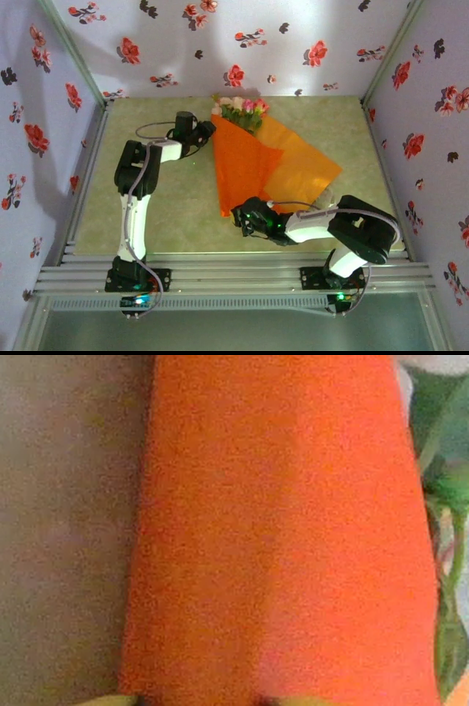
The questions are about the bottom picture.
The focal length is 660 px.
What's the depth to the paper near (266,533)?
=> Around 9.9 centimeters.
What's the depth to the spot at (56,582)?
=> Around 10.9 centimeters.
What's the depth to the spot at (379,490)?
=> Around 11.6 centimeters.
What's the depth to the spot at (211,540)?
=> Around 10.1 centimeters.
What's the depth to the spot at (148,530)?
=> Around 11.3 centimeters.
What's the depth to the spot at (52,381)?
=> Around 10.6 centimeters.
